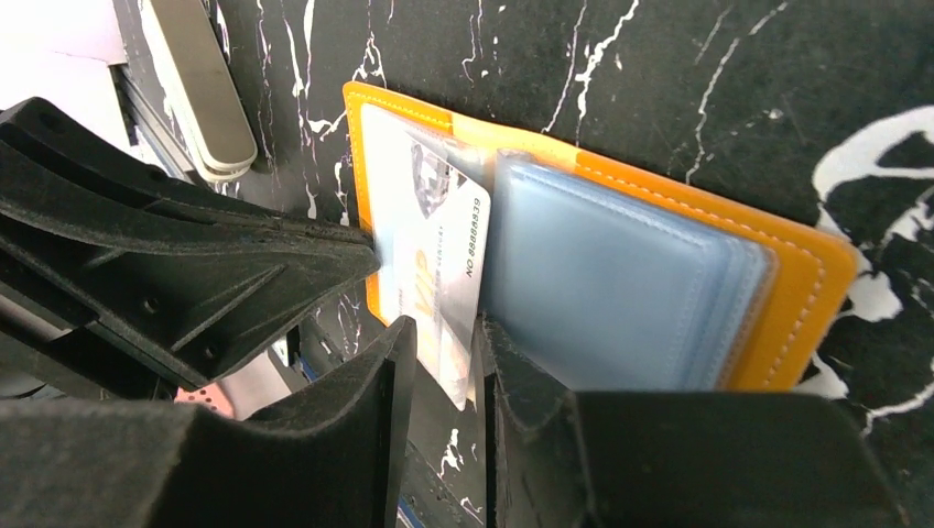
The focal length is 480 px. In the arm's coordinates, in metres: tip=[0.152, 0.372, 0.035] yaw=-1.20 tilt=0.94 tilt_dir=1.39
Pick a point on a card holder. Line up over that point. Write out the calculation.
Card holder: pixel (620, 285)
Going straight down, the gripper lands at: (461, 316)
Gap right in the picture ≈ 0.052 m
Gap up in the picture ≈ 0.030 m
Picture right, in the arm's axes = (cos(yaw), sin(yaw)) = (cos(-1.20), sin(-1.20)) = (0.362, -0.932)
Picture up, in the arm's axes = (-sin(yaw), cos(yaw)) = (0.932, 0.362)
Move = gap right × picture right + gap up × picture up = 0.052 × (0.362, -0.932) + 0.030 × (0.932, 0.362) = (0.047, -0.038) m
Goal = tip + move = (0.152, 0.372) + (0.047, -0.038) = (0.199, 0.334) m
Distance to move = √(0.047² + (-0.038)²) = 0.060 m
Lined up before the move (within 0.02 m)? 0.060 ≥ 0.02, so no
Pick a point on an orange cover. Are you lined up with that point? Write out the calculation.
Orange cover: pixel (815, 275)
Going straight down, the gripper lands at: (461, 316)
Gap right in the picture ≈ 0.085 m
Gap up in the picture ≈ 0.043 m
Picture right, in the arm's axes = (cos(yaw), sin(yaw)) = (cos(-1.20), sin(-1.20)) = (0.362, -0.932)
Picture up, in the arm's axes = (-sin(yaw), cos(yaw)) = (0.932, 0.362)
Move = gap right × picture right + gap up × picture up = 0.085 × (0.362, -0.932) + 0.043 × (0.932, 0.362) = (0.071, -0.064) m
Goal = tip + move = (0.152, 0.372) + (0.071, -0.064) = (0.223, 0.308) m
Distance to move = √(0.071² + (-0.064)²) = 0.096 m
Lined up (within 0.02 m)? 0.096 ≥ 0.02, so no
